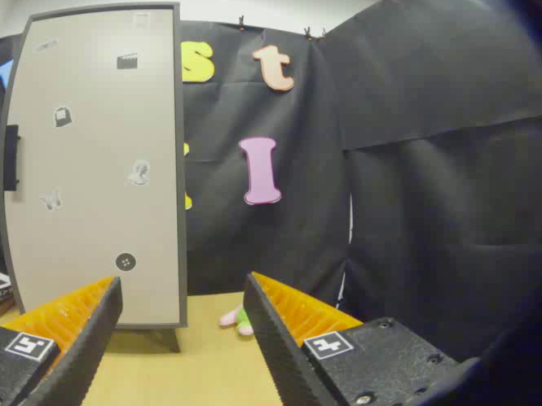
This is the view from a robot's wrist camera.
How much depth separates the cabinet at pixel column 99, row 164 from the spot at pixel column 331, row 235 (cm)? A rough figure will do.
86
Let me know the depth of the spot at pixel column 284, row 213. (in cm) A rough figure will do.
118
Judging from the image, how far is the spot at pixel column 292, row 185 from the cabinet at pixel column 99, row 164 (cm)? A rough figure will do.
88
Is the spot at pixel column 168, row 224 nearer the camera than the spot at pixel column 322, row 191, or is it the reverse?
spot at pixel column 168, row 224
